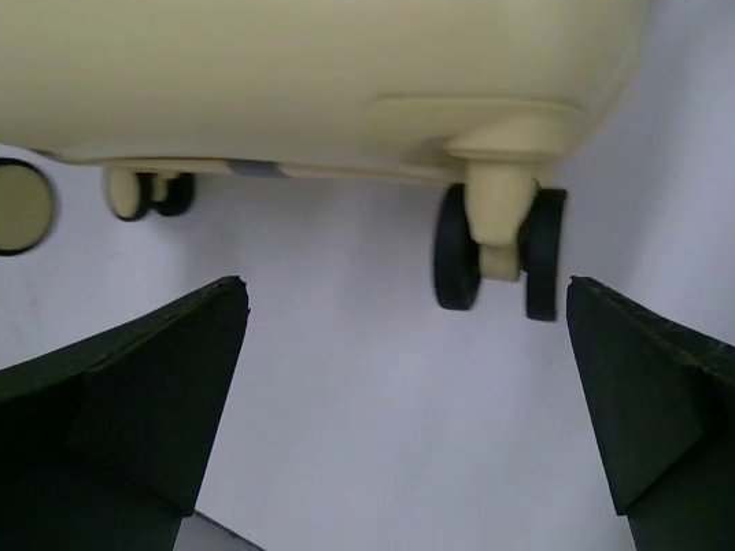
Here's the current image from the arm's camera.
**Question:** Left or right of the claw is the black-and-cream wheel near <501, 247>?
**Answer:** That's right.

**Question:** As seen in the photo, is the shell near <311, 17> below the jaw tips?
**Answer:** No.

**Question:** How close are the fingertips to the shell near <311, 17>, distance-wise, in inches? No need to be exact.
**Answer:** approx 4 inches

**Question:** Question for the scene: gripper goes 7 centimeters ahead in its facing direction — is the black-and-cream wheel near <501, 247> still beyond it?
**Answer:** no

